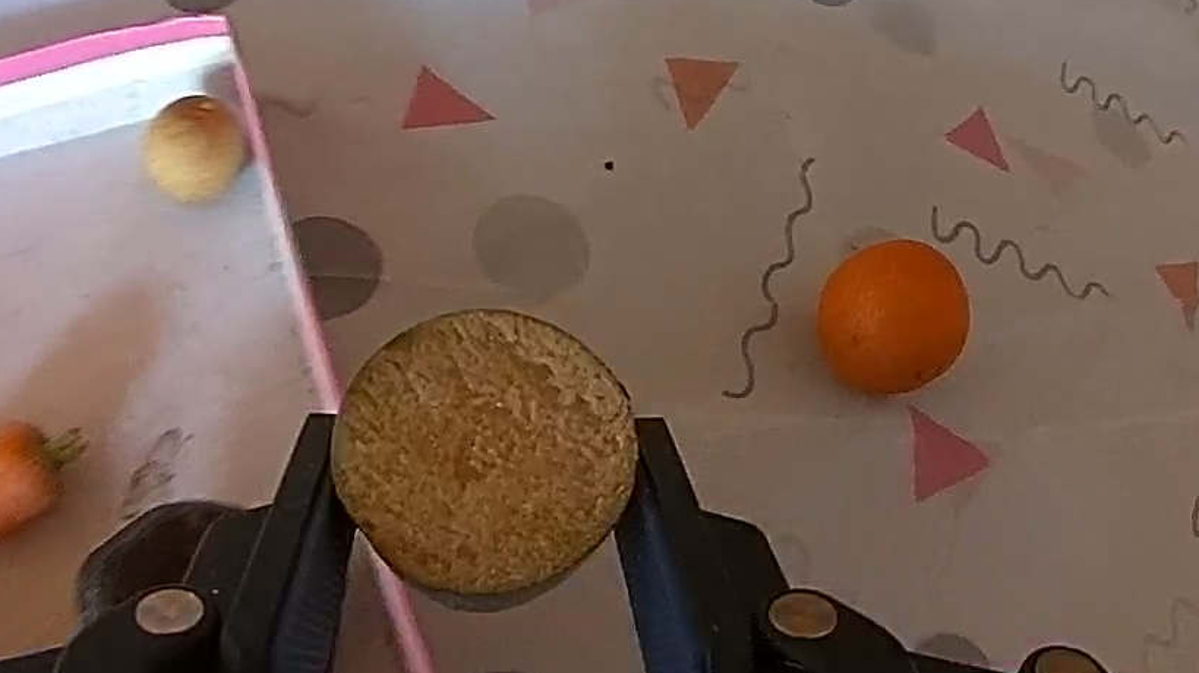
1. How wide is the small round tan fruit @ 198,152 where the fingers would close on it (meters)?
0.026 m
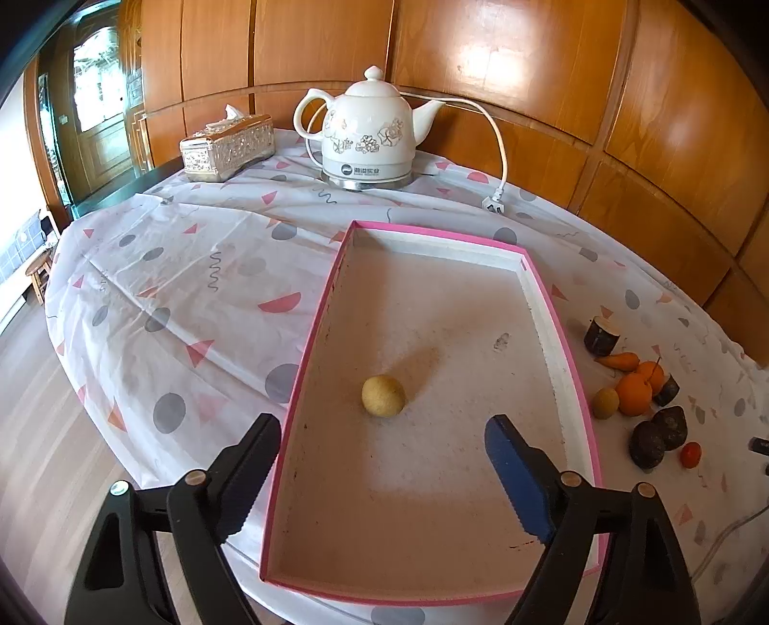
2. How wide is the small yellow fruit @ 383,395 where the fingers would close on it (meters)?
0.026 m
